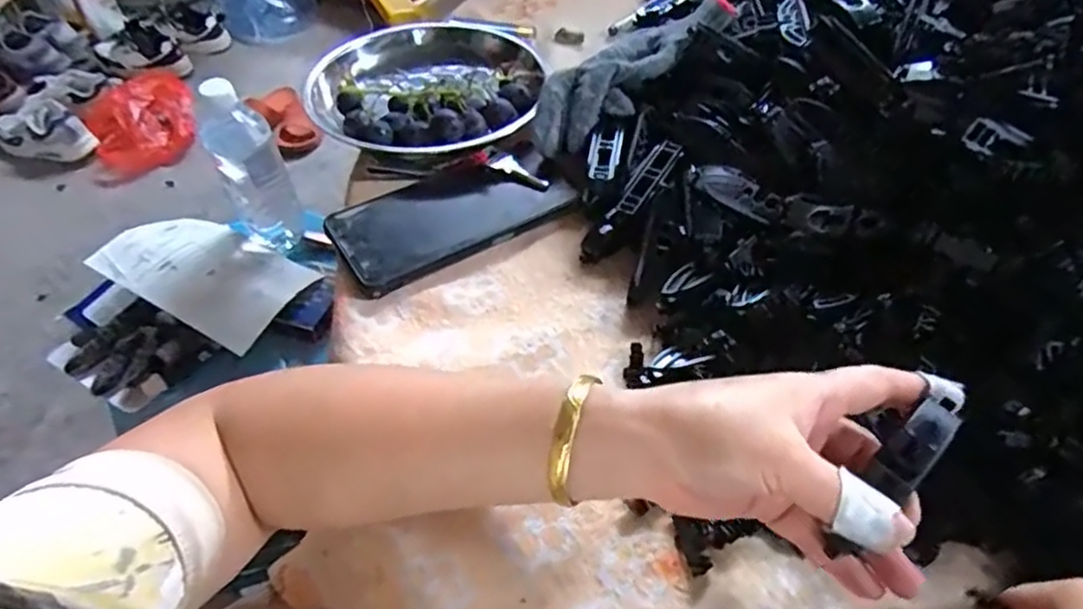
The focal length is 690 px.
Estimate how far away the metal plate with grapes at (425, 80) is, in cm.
53.1
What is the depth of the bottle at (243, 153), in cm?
74.4
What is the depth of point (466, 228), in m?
0.455
